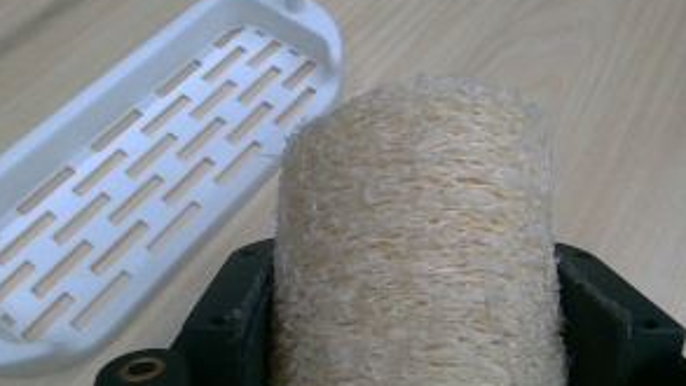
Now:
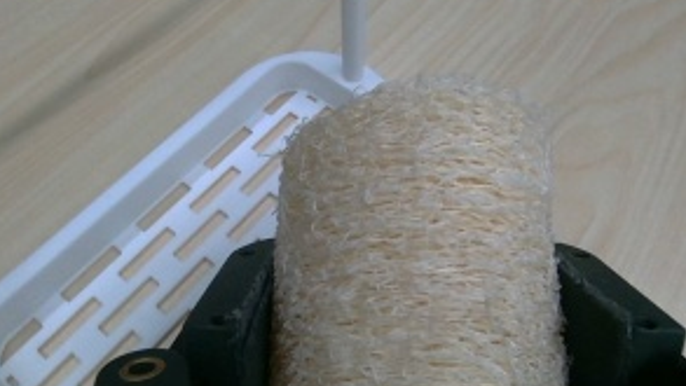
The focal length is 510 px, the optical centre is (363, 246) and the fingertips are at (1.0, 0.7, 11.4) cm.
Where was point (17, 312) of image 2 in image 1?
out of view
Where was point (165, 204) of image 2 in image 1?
[117, 129]
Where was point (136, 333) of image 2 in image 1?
[89, 242]
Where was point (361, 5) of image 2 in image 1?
out of view
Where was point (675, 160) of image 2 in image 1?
[603, 85]
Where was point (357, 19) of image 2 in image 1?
out of view
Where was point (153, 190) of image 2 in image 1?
[105, 114]
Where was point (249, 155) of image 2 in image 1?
[199, 84]
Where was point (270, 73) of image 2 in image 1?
[217, 7]
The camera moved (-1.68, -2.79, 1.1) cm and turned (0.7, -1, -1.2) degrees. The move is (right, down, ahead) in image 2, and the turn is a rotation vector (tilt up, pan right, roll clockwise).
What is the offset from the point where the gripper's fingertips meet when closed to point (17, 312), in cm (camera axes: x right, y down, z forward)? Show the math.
Match in image 1: out of view, so can't triangulate
Depth by eye ≈ 15.2 cm
Right of the camera = (x - centre x) * depth / focal length = (17 - 363) * 15.2 / 510 = -10.3 cm
Down from the camera = (y - centre y) * depth / focal length = (312 - 246) * 15.2 / 510 = 2.0 cm
From the fingertips = (right, down, depth) - fingertips = (-10.3, 2.0, 15.2) - (1.0, 0.7, 11.4) = (-11.3, 1.3, 3.8) cm
Between the fingers? no
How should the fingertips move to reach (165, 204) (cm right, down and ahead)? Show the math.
Match in image 1: (117, 129)
Lens distortion: small
With the camera's turn undone = (117, 129) rotated by (-0.7, 1, 1.2) degrees = (131, 131)
Parallax in y = 131 - 204 = -73 px
Pixels from centre = 131 - 246 = -115 px
Depth = (focal length * move down - pixels from centre * move ahead) / parallax = (510 * (-2.79) - (-115) * 1.1) / (-73) = (-1422.9 - (-126.5)) / (-73) = -1296.4 / (-73) = 17.8 cm
Right of the camera = (x - centre x) * depth / focal length = (165 - 363) * 17.8 / 510 = -6.9 cm
Down from the camera = (y - centre y) * depth / focal length = (204 - 246) * 17.8 / 510 = -1.5 cm
From the fingertips = (right, down, depth) - fingertips = (-6.9, -1.5, 17.8) - (1.0, 0.7, 11.4) = (-7.9, -2.2, 6.4) cm
Between the fingers? no
